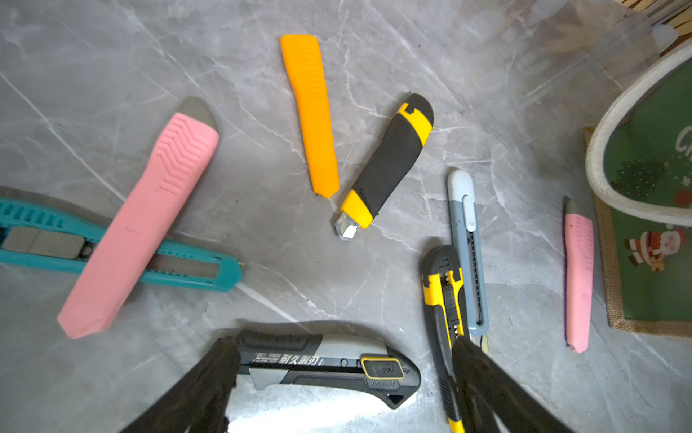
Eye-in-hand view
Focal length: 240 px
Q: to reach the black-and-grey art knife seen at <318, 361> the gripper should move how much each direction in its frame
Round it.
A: left by 2cm / down by 8cm / forward by 5cm
